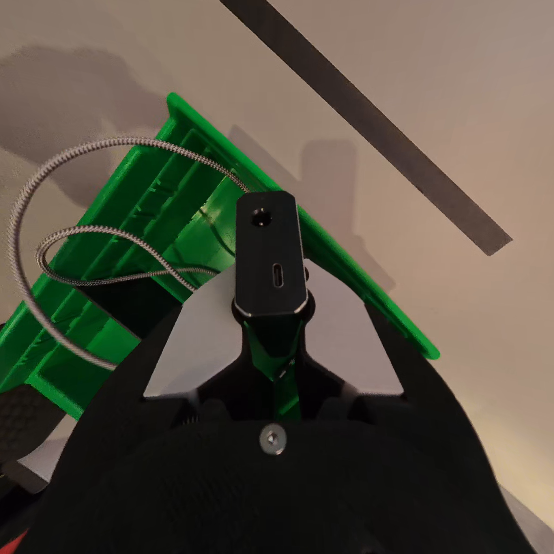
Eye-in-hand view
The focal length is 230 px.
Q1. Depth reading at the spot at (389, 169)?
A1. 0.214 m

Q2. Distance between the spot at (35, 238) and the spot at (310, 365) please
A2. 0.331 m

Q3. Depth check: which is nearer the camera, the spot at (328, 400) or the spot at (35, 238)?
A3. the spot at (328, 400)

Q4. Is the spot at (248, 510) further away from the camera than the spot at (34, 110)? Reply YES or NO.
A4. NO

Q5. The spot at (171, 194) is how far from the camera?
A5. 0.176 m

